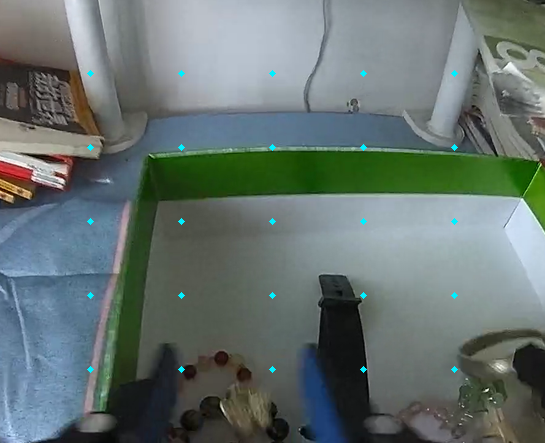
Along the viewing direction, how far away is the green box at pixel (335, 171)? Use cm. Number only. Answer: 21.7
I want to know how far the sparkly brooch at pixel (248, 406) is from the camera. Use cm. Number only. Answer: 16.1
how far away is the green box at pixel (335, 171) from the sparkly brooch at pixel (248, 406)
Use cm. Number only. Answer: 13.7
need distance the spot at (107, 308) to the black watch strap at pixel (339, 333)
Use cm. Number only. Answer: 13.8
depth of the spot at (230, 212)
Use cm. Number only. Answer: 22.9
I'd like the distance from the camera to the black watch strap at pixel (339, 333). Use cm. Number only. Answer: 17.3
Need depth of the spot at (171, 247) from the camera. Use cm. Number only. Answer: 22.7
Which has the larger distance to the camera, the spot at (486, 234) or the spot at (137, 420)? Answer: spot at (486, 234)
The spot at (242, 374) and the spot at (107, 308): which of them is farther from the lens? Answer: spot at (107, 308)
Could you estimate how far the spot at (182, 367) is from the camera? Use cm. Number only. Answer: 18.3
